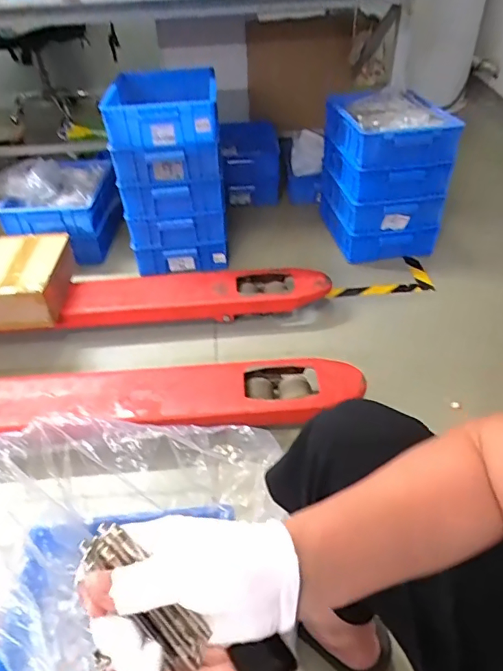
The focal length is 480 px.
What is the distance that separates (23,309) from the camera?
1.177 metres

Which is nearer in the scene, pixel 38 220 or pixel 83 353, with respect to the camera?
pixel 83 353

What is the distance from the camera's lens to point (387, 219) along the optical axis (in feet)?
4.769

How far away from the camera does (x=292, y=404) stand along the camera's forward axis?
1.004 metres

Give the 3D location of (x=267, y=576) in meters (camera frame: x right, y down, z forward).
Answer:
(0.009, 0.141, 0.279)

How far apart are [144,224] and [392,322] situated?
0.779 meters

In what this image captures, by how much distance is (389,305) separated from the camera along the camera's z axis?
1.393 m

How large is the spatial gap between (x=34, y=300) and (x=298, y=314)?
695mm

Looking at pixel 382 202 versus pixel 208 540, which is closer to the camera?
pixel 208 540

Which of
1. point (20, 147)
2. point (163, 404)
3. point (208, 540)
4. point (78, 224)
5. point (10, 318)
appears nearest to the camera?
point (208, 540)

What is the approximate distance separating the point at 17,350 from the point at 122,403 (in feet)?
1.557

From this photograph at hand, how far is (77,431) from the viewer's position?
0.752m

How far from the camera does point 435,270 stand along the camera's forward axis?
1506mm

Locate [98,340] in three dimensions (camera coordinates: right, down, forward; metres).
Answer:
(-0.419, 0.013, 1.304)

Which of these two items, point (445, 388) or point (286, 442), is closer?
point (286, 442)

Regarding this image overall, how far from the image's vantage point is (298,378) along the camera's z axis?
1105mm

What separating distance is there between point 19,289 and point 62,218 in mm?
392

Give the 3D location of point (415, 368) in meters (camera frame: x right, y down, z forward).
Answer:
(0.479, 0.098, 1.392)

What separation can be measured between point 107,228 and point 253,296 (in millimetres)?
568

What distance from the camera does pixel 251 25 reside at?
170.5 centimetres

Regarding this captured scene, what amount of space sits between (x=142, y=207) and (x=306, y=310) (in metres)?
0.555

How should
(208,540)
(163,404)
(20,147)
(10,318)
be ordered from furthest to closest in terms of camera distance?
(20,147), (10,318), (163,404), (208,540)

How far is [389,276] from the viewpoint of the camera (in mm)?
1554
